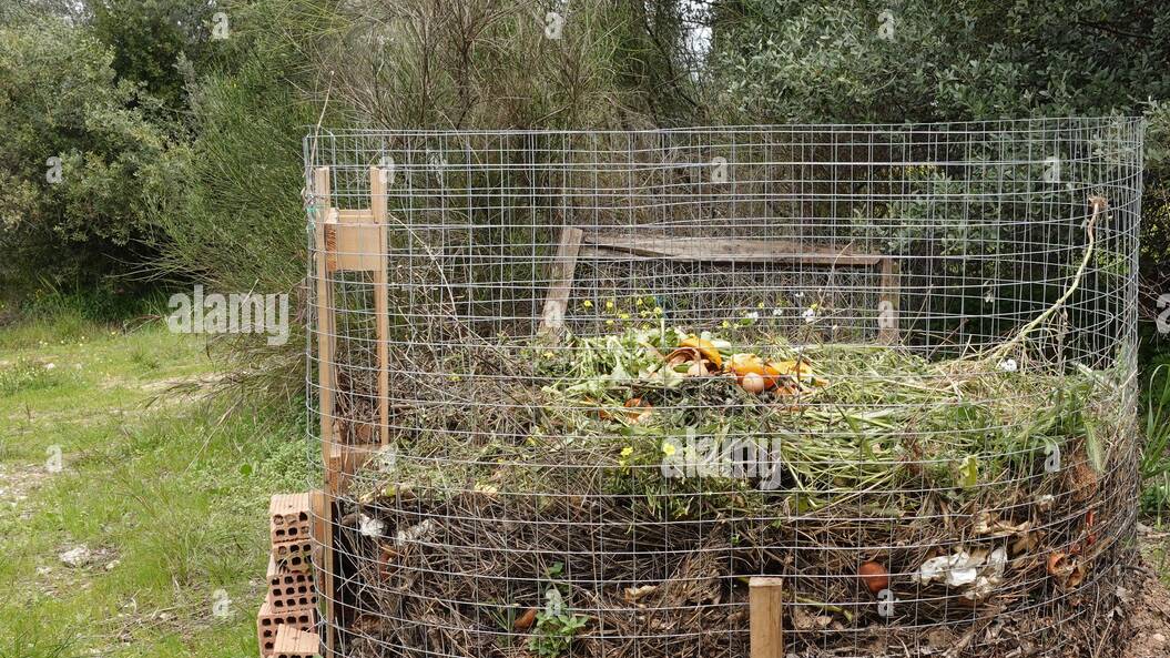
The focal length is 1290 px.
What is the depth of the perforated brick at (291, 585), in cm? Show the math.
Opposite edges: (267, 582), (314, 582)
True span: about 16.2 cm
Span in the image = 314 - 267 = 47 px
Distance = focal length * true span / span in the image = 1290 * 16.2 / 47 = 444.6 cm
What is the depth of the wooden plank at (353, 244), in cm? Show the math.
Opposite edges: (353, 210), (353, 272)
True span: about 20.5 cm
Span in the image = 272 - 210 = 62 px
Distance = focal length * true span / span in the image = 1290 * 20.5 / 62 = 426.5 cm
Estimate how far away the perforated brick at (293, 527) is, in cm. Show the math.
Opposite edges: (290, 494), (292, 571)
True span: about 26.0 cm
Span in the image = sqrt((292 - 290)^2 + (571 - 494)^2) = 77 px
Distance = focal length * true span / span in the image = 1290 * 26.0 / 77 = 435.6 cm
